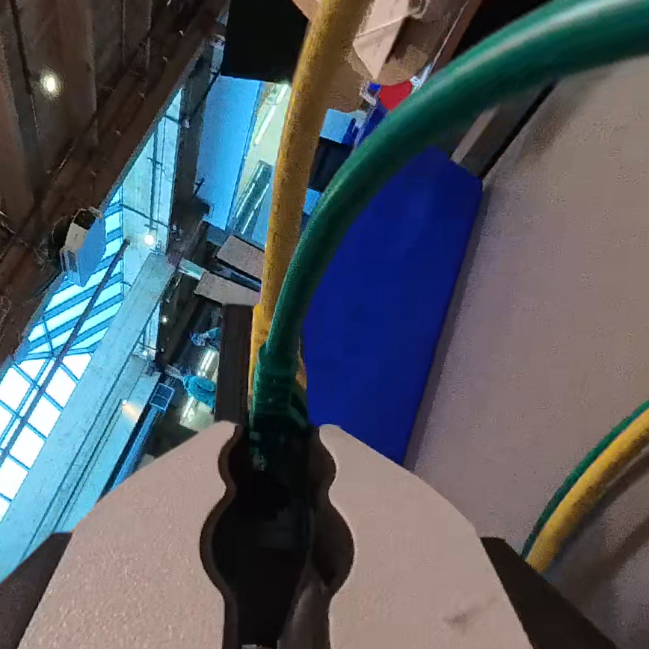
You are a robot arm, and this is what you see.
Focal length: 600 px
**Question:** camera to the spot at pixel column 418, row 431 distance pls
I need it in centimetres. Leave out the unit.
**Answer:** 36.0

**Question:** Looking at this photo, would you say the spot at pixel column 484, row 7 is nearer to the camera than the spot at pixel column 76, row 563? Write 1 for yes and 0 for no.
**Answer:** 0

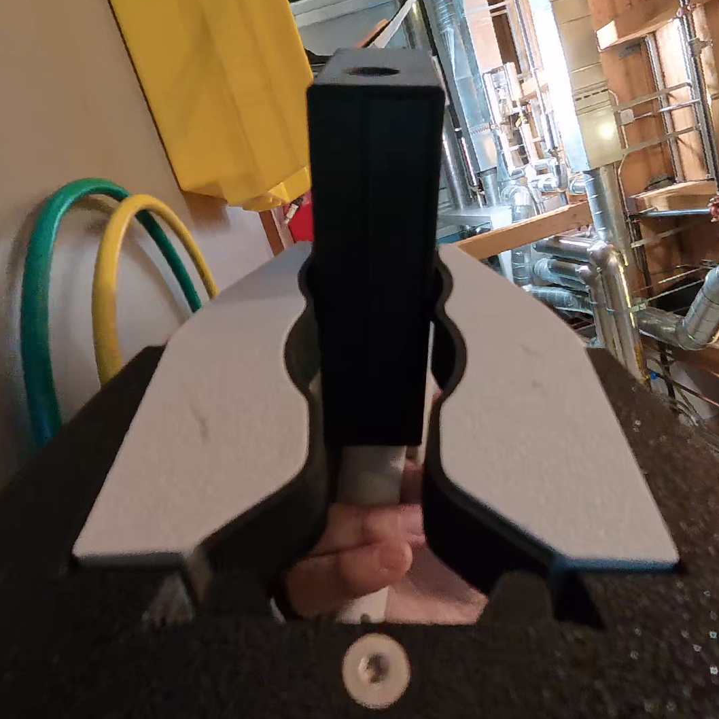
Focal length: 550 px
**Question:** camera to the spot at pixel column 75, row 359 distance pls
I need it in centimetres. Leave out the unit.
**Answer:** 16.7

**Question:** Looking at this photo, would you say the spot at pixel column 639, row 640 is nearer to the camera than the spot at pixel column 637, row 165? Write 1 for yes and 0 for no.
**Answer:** 1

